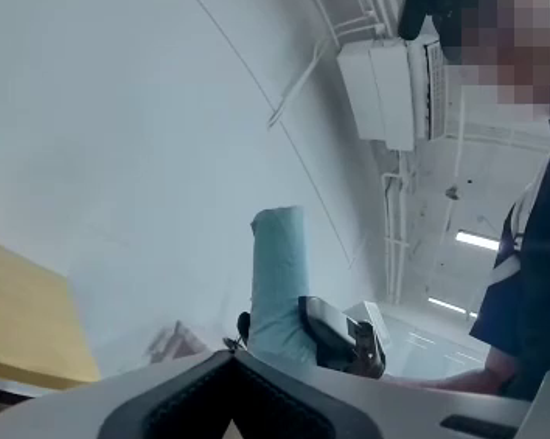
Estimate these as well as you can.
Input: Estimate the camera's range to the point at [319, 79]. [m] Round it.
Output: 1.8
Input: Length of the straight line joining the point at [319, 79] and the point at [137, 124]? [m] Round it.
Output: 1.6
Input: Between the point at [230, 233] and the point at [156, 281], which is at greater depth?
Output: point at [230, 233]
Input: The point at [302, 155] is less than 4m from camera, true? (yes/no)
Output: yes
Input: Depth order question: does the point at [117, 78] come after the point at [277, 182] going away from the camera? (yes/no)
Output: no
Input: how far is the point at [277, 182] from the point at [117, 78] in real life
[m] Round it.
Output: 1.1
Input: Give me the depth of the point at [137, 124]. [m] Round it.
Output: 0.8
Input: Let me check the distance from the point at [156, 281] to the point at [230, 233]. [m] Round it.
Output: 0.5
